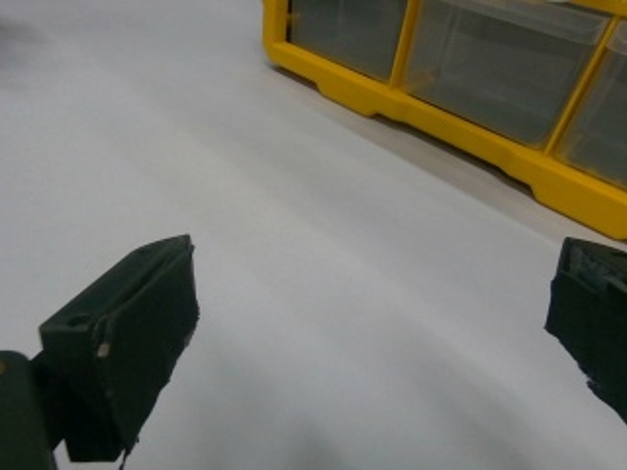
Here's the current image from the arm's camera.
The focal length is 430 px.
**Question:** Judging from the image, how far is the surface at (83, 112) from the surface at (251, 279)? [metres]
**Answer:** 0.191

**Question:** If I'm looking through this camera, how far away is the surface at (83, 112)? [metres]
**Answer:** 0.291

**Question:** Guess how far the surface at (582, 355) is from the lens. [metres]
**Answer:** 0.082

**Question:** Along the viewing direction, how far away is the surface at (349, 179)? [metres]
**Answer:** 0.264

